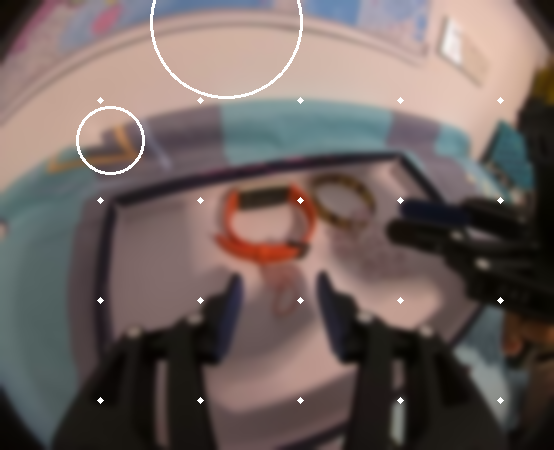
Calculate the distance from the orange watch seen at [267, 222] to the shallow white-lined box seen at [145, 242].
The distance is about 0.098 meters.
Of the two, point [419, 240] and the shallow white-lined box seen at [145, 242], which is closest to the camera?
It's point [419, 240].
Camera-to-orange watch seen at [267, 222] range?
Looks like 0.166 meters.
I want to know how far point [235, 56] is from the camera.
0.169 meters or so.
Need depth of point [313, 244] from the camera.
0.159 meters from the camera.
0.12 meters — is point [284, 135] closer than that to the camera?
no
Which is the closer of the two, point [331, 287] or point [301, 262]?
Closer: point [331, 287]
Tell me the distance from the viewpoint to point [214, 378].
0.095 meters, roughly.
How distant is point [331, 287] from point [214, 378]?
0.086 meters or so.
